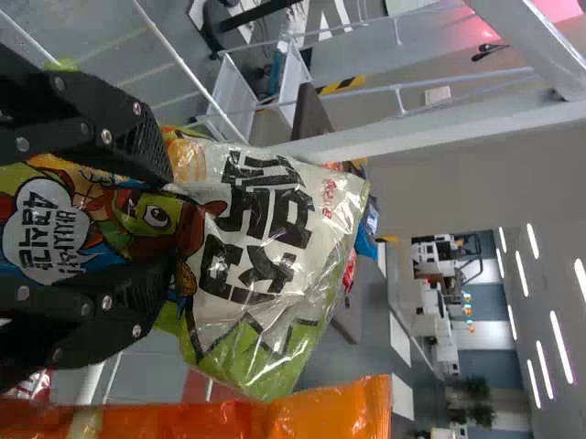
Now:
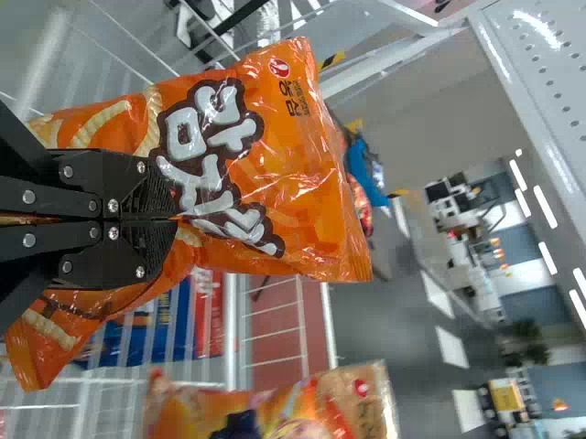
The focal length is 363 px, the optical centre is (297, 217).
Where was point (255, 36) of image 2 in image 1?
[276, 36]
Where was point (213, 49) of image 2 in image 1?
[227, 41]
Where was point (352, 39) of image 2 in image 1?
[377, 66]
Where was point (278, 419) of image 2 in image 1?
out of view
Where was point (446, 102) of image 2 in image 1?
[462, 159]
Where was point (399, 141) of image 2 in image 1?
[402, 187]
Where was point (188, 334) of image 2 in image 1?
out of view
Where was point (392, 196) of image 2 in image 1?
[380, 240]
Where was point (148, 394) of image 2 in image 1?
out of view
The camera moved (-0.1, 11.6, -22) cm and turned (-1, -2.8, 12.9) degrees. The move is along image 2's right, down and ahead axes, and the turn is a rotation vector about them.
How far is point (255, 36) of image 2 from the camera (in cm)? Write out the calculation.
Same point in image 1: (276, 36)
Lens distortion: small
Without the rotation = (276, 36) rotated by (1, 2.8, -12.9) degrees = (253, 36)
Shift in x = 253 - 255 = -2 px, too small to triangulate
Depth by eye: about 319.9 cm
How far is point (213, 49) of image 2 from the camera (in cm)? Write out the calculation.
Same point in image 1: (227, 41)
Lens distortion: small
Without the rotation = (227, 41) rotated by (1, 2.8, -12.9) degrees = (207, 53)
Shift in x = 207 - 213 = -6 px, too small to triangulate
Depth by eye: about 244.0 cm
